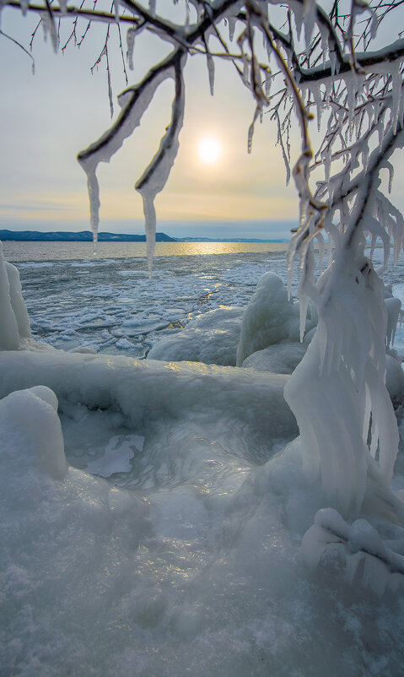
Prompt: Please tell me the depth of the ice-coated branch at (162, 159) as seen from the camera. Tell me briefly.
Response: Close to 0.931 m.

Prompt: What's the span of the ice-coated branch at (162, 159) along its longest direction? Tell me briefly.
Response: around 0.550 m

